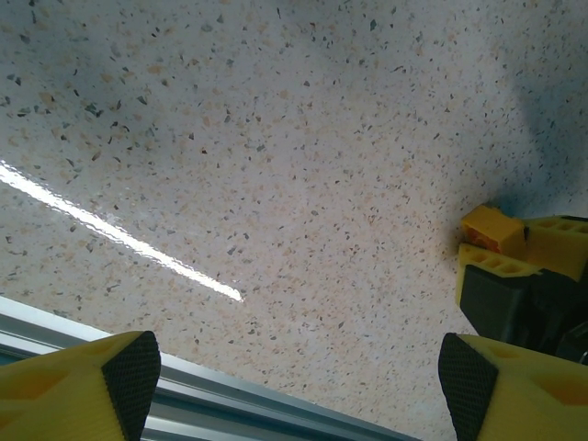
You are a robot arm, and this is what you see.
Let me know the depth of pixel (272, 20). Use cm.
Around 14.2 cm.
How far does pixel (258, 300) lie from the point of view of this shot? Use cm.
Depth: 20.1 cm.
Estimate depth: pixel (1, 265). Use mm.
Maybe 142 mm.
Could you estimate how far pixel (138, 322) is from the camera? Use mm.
Close to 178 mm.
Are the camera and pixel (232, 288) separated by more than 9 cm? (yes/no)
yes
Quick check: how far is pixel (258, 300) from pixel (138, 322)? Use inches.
Estimated: 2.5 in.
